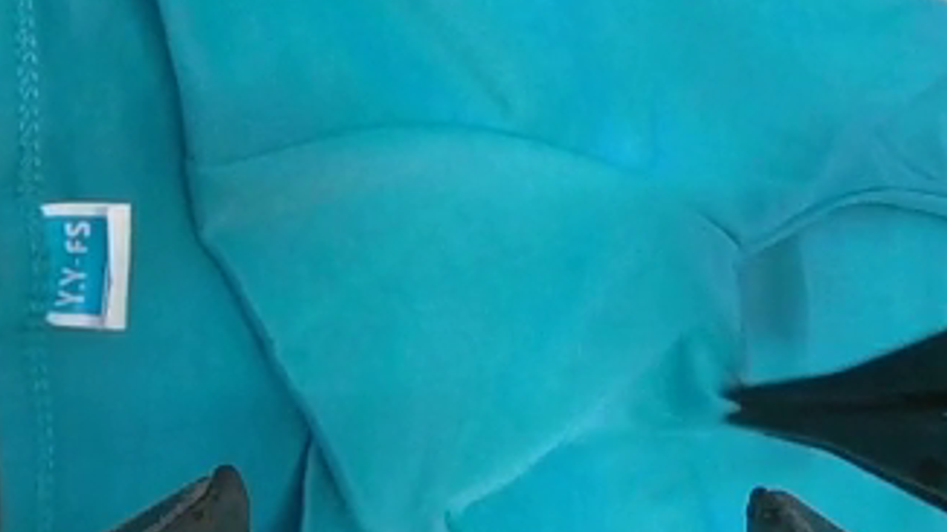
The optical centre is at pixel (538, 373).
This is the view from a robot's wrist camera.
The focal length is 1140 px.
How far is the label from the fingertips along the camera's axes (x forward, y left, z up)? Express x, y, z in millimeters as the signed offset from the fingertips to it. (82, 86, 46)
